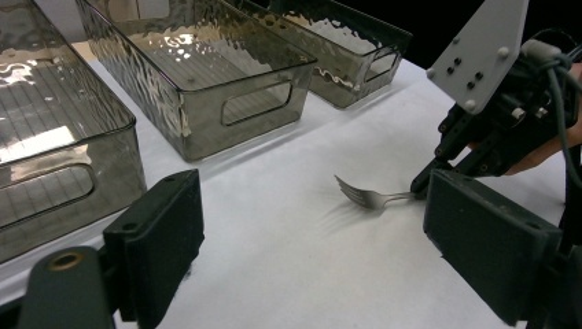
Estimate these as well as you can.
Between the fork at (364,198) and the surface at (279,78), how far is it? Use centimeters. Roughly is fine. Approximately 14 cm
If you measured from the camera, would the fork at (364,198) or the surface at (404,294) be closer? The surface at (404,294)
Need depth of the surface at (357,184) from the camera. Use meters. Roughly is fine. Approximately 0.30 m
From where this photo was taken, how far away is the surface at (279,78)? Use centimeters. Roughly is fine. Approximately 28 cm
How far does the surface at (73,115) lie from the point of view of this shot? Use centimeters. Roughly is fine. Approximately 29 cm
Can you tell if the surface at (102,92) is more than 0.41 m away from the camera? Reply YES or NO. NO
